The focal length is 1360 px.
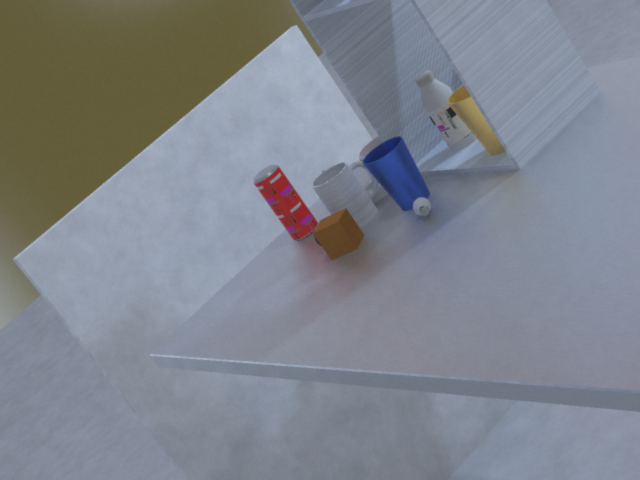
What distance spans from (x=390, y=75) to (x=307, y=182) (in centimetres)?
54.6

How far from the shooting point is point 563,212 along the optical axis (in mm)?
1814

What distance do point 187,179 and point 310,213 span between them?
381mm

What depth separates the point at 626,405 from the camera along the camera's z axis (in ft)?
4.51

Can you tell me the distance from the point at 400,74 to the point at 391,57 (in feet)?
0.11

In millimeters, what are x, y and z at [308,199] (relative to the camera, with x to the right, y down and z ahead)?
(-24, -83, 2801)

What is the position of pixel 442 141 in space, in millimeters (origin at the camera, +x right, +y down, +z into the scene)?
(211, -170, 2345)

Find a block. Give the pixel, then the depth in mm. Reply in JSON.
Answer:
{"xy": [338, 234], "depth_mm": 2164}

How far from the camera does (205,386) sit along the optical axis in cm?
266.1

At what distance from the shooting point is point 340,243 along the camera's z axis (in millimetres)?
2172

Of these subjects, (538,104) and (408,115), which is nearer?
(538,104)

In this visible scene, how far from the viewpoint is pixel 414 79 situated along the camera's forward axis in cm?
232.3

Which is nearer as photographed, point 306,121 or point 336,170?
point 336,170

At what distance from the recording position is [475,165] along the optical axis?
214.4cm

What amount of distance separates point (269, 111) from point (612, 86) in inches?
33.77

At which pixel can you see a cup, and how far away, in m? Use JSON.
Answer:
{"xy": [396, 172], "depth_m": 2.143}

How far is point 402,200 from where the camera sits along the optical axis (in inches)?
85.39

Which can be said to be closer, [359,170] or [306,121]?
[359,170]

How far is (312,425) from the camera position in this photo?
2.78 metres
